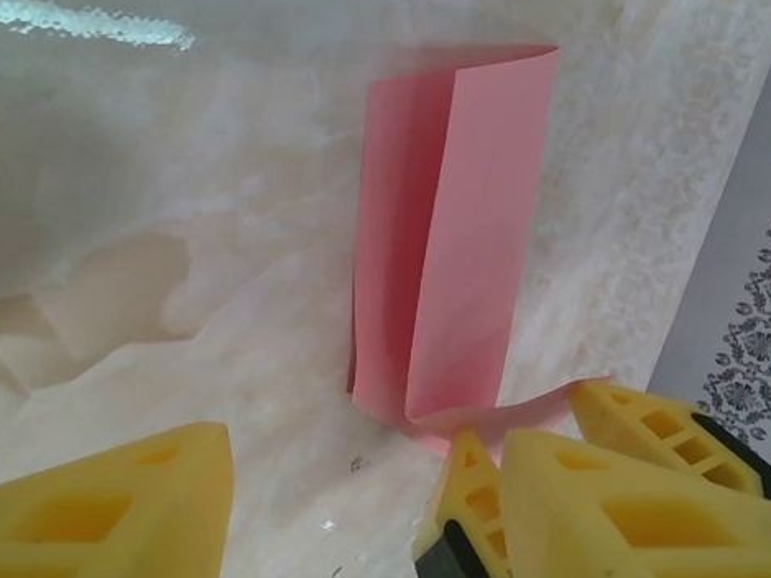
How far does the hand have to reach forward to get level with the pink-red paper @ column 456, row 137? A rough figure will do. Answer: 11 centimetres.
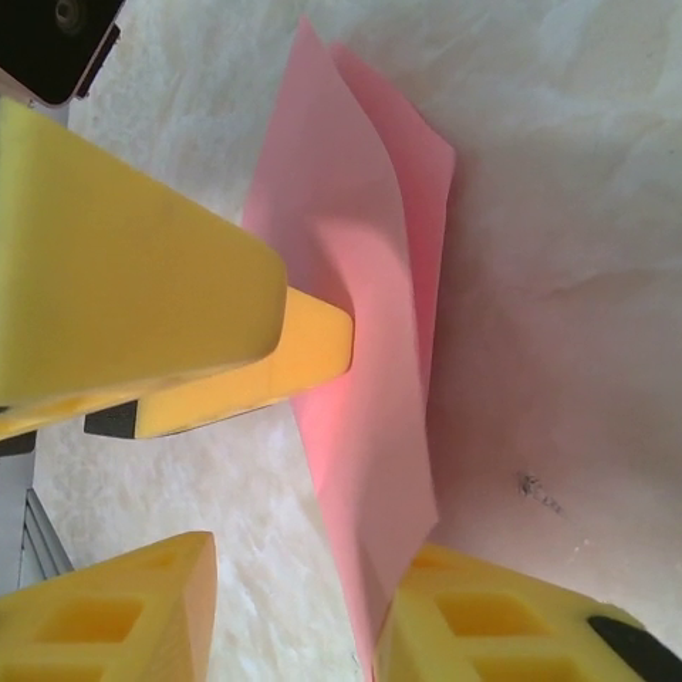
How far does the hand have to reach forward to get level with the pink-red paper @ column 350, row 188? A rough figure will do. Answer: 10 centimetres.
